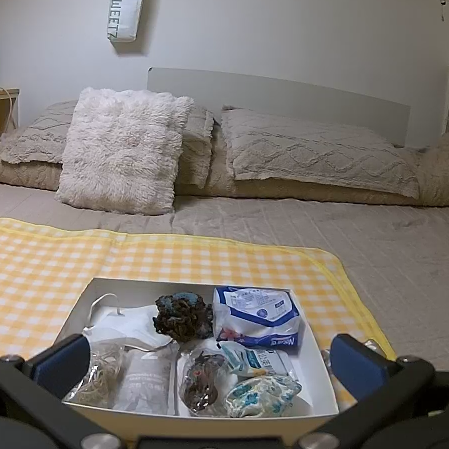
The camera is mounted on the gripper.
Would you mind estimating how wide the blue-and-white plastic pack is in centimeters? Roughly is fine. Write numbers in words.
twelve centimetres

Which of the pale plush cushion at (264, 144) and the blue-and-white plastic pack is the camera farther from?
the pale plush cushion

